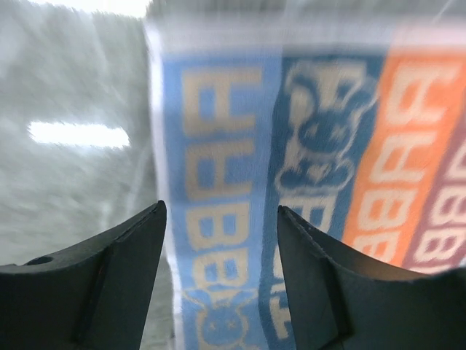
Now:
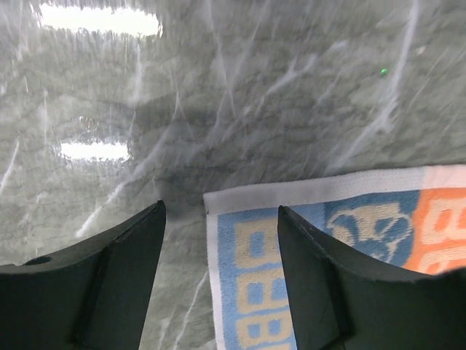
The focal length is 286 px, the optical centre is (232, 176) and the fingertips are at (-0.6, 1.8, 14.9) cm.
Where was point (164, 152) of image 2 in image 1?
out of view
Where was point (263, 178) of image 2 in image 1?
[214, 7]
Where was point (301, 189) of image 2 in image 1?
[256, 36]
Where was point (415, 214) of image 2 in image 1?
[380, 79]
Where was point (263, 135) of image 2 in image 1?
out of view
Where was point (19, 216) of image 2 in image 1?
out of view
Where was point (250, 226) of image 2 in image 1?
[200, 79]
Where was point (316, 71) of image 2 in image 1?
out of view
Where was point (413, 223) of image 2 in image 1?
[378, 92]
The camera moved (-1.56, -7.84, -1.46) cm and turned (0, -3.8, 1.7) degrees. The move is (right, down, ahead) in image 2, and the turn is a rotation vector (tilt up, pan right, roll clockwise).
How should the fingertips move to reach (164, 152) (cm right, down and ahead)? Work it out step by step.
Same point in image 1: out of view, so can't triangulate
Depth: about 14.1 cm
Right of the camera = (x - centre x) * depth / focal length = (164 - 232) * 14.1 / 286 = -3.4 cm
Down from the camera = (y - centre y) * depth / focal length = (152 - 176) * 14.1 / 286 = -1.2 cm
From the fingertips = (right, down, depth) - fingertips = (-3.4, -1.2, 14.1) - (-0.6, 1.8, 14.9) = (-2.8, -3.0, -0.8) cm
If I closed now, would that point be between the fingertips? no
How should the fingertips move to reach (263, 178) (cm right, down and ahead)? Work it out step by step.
Same point in image 1: (214, 7)
Lens distortion: small
Corrected for the turn = (214, 7) rotated by (0, 3.8, -1.7) degrees = (228, 8)
Disparity in y = 8 - 178 = -170 px
Pixels from centre = 8 - 176 = -168 px
Depth = (focal length * move down - pixels from centre * move ahead) / disparity = (286 * (-7.84) - (-168) * (-1.46)) / (-170) = (-2242.24 - 245.28) / (-170) = -2487.52 / (-170) = 14.6 cm
Right of the camera = (x - centre x) * depth / focal length = (263 - 232) * 14.6 / 286 = 1.6 cm
Down from the camera = (y - centre y) * depth / focal length = (178 - 176) * 14.6 / 286 = 0.1 cm
From the fingertips = (right, down, depth) - fingertips = (1.6, 0.1, 14.6) - (-0.6, 1.8, 14.9) = (2.2, -1.7, -0.3) cm
If I closed now, would that point be between the fingertips? maybe
